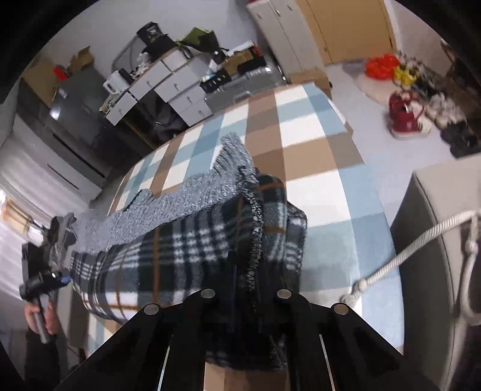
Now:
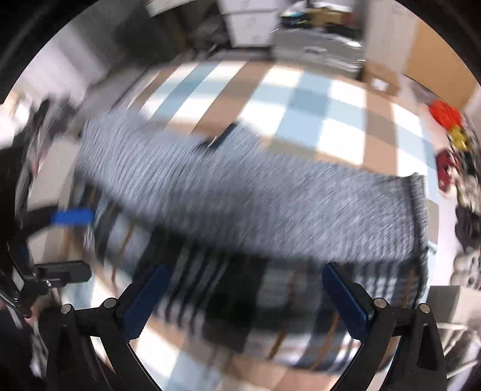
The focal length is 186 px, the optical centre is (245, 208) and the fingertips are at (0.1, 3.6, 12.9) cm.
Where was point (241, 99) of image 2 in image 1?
[168, 167]
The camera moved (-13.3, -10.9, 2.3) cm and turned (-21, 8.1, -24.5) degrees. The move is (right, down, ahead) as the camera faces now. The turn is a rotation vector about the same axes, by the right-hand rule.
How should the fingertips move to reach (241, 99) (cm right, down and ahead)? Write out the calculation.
Same point in image 1: (168, 167)
Lens distortion: too large to triangulate
Depth ≈ 26.6 cm
Right of the camera ≈ -0.7 cm
Down from the camera ≈ -17.8 cm
Offset = (right, down, depth) − fingertips = (-0.7, -17.8, 26.6) − (0.1, 3.6, 12.9) = (-0.8, -21.4, 13.7) cm
Is that point where the fingertips would close? no
